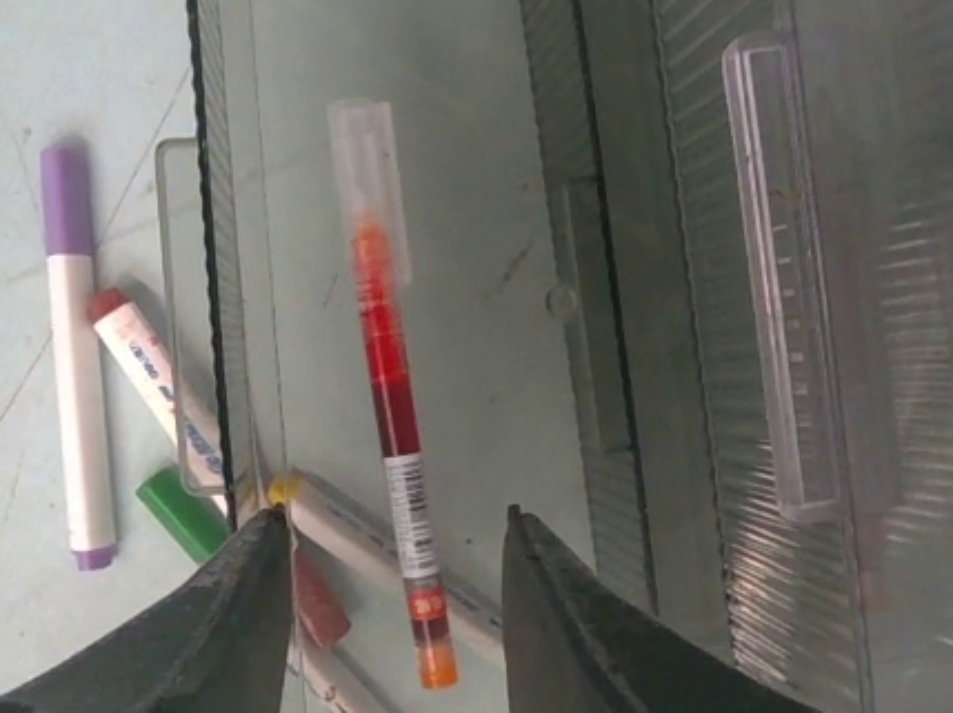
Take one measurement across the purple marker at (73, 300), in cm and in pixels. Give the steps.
True span ≈ 12.3 cm
Endpoints: (62, 144), (92, 570)
Span in pixels = √((92 − 62)² + (570 − 144)²) = 427 px
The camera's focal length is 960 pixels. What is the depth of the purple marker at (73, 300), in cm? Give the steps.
Distance from the camera = focal length × true span / span in pixels = 960 × 12.3 / 427 = 27.7 cm
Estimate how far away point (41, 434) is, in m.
0.285
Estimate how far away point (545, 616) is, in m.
0.105
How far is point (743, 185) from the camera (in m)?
0.136
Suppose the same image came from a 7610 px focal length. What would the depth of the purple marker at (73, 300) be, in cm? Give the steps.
Distance from the camera = focal length × true span / span in pixels = 7610 × 12.3 / 427 = 219.2 cm
